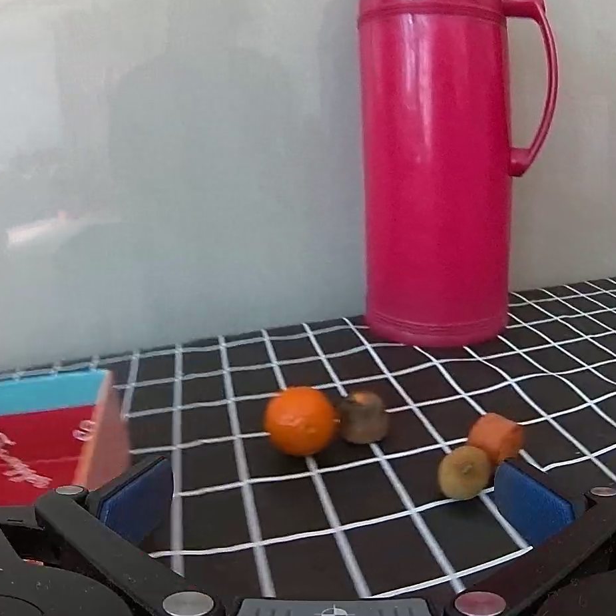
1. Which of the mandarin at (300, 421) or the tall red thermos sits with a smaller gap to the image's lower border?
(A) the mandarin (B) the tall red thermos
A
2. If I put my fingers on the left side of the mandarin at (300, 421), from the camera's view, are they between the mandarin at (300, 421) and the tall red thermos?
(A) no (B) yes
A
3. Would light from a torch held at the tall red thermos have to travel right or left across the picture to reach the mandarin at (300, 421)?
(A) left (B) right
A
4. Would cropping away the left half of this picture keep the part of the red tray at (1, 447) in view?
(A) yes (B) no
B
